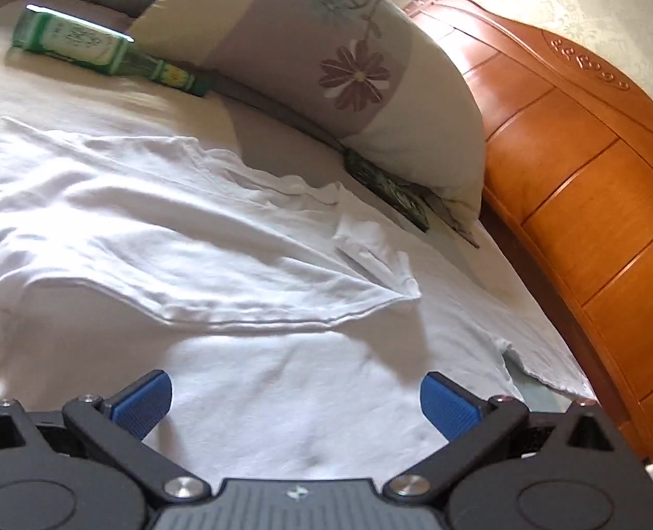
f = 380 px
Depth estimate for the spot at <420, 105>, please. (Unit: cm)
54.6 centimetres

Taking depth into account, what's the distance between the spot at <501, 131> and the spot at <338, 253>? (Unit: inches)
34.9 inches

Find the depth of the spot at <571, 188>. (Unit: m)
0.800 metres

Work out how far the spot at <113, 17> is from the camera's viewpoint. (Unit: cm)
45.8 centimetres

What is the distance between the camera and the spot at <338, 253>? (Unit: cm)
33.0 centimetres

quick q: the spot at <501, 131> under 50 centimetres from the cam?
No

